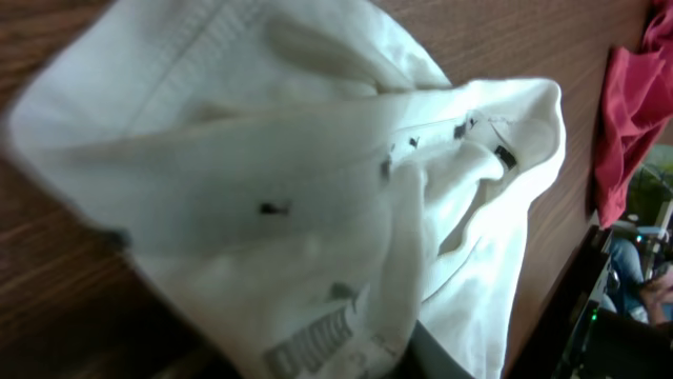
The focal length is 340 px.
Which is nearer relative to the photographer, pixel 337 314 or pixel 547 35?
pixel 337 314

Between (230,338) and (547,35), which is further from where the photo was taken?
(547,35)

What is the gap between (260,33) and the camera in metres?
0.08

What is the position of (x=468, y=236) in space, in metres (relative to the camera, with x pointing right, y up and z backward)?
(0.047, -0.017, -0.123)

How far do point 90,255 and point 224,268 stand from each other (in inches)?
1.05

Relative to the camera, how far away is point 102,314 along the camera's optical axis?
0.07 m

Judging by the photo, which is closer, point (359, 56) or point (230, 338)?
point (230, 338)

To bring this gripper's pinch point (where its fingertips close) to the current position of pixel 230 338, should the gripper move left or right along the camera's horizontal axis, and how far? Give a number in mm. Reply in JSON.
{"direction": "left", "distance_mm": 20}

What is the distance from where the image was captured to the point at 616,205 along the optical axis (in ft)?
1.29

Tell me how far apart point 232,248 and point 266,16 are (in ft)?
0.18

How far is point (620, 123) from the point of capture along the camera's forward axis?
1.161 ft

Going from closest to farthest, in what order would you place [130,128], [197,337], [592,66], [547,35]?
[130,128] < [197,337] < [547,35] < [592,66]

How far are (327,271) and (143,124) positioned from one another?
49 mm

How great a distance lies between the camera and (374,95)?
91 millimetres

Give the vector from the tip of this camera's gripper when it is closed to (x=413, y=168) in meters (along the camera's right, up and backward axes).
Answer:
(0.023, 0.040, -0.004)

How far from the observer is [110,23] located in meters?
0.06

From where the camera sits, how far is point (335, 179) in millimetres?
84

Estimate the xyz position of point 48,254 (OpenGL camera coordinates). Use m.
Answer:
(-0.055, -0.012, -0.065)

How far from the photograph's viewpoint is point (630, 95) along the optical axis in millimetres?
375

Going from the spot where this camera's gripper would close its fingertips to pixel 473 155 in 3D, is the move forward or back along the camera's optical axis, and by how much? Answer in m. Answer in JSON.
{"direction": "forward", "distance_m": 0.021}

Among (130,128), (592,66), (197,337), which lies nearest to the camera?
(130,128)

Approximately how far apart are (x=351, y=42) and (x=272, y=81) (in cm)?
2.5

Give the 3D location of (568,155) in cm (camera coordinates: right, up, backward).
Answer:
(19.7, 3.0, -28.9)

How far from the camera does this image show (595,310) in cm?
34.5

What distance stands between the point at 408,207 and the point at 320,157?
1.14 inches

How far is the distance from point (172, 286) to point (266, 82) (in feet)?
0.17

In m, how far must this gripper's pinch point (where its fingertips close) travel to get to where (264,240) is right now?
0.03
